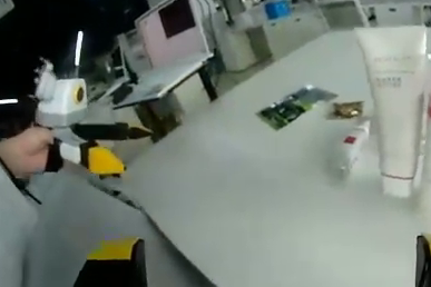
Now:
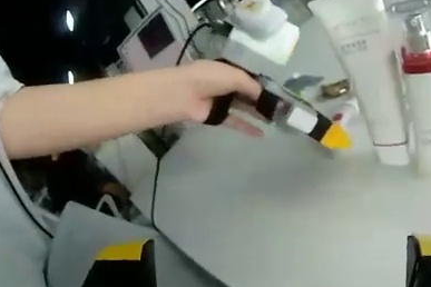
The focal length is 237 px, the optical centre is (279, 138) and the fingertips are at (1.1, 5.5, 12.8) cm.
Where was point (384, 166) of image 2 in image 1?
[386, 195]
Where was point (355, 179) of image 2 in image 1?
[356, 203]
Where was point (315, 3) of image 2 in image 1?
[361, 32]
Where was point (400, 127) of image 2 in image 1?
[411, 163]
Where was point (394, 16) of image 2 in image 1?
out of view
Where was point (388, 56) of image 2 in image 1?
[417, 97]
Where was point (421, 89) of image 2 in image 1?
out of view
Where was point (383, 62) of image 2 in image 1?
[411, 102]
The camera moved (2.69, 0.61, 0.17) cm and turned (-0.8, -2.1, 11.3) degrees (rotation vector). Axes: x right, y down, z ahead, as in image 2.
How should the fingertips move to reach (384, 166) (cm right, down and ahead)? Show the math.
Match in image 1: (386, 195)
Lens distortion: too large to triangulate
Depth by eye: about 25.0 cm
Right of the camera: about 12.0 cm
Down from the camera: about 3.2 cm
Offset = (right, down, depth) - fingertips = (12.0, 3.2, 25.0) - (1.1, 5.5, 12.8) = (10.9, -2.3, 12.2) cm
Between the fingers? no
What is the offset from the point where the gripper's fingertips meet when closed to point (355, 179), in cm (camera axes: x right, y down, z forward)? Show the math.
Match in image 1: (356, 203)
Lens distortion: too large to triangulate
Depth by eye: about 25.8 cm
Right of the camera: about 8.7 cm
Down from the camera: about 4.7 cm
Offset = (right, down, depth) - fingertips = (8.7, 4.7, 25.8) - (1.1, 5.5, 12.8) = (7.6, -0.8, 13.0) cm
Between the fingers? no
